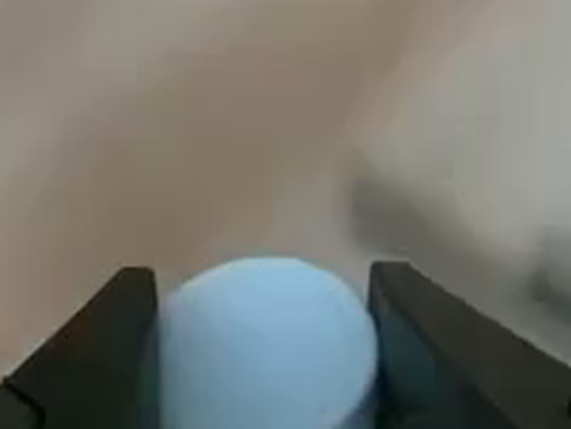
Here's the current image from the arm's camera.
Need to know if the point at (x=163, y=356) is further from the camera than the point at (x=390, y=205).
No.
From where this photo was taken, how far away is the point at (x=507, y=214)?
18.3 cm, roughly.
Estimate the distance from the camera to the point at (x=396, y=120).
About 17.3 cm.
